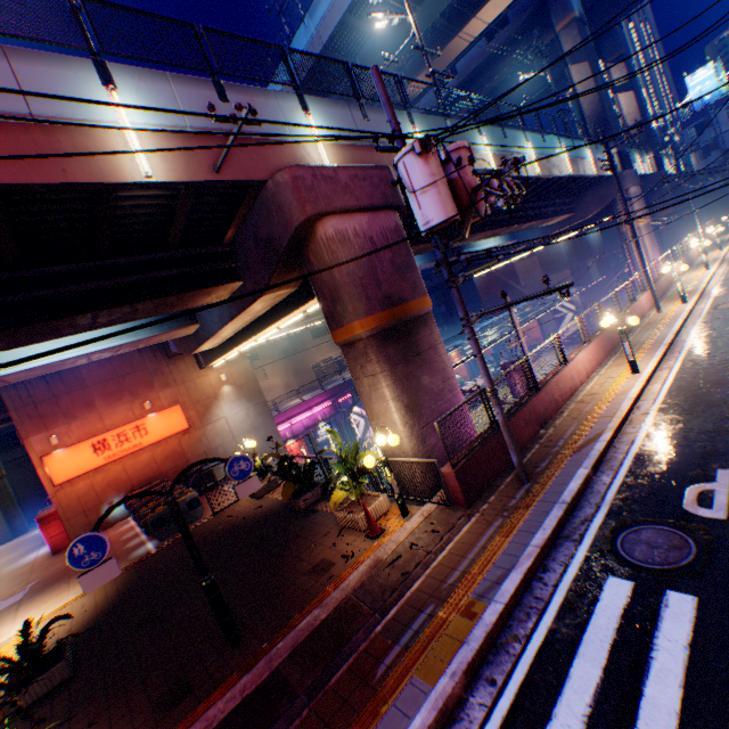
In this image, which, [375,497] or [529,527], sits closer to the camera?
[529,527]

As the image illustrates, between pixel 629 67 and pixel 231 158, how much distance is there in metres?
50.1

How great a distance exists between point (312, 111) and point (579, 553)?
12830mm

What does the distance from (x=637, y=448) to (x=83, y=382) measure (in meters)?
24.3

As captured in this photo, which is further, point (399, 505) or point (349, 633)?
point (399, 505)

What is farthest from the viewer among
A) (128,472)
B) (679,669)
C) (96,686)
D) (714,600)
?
(128,472)

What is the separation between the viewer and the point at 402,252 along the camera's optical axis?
11.1m

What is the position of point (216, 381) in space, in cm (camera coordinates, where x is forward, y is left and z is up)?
(2389, 967, -108)

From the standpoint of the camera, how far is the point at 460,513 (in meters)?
8.38

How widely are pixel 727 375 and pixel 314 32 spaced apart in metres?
31.6

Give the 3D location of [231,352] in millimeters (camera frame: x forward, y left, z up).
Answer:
(19469, 7088, 639)

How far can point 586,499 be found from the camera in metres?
7.62

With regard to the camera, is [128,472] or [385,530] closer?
[385,530]

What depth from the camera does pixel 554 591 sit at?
582cm

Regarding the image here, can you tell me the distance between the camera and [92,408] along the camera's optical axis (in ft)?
64.5

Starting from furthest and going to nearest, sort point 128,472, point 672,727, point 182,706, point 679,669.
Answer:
point 128,472 > point 182,706 > point 679,669 > point 672,727

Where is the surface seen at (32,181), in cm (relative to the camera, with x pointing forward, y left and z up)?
(648, 590, 325)

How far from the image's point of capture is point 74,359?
45.5 ft

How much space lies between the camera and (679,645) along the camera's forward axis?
14.6 feet

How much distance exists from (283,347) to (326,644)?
50.6 meters

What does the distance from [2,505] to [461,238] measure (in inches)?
1431

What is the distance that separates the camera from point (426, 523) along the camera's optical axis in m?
8.28

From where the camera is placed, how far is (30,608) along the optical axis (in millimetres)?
12406
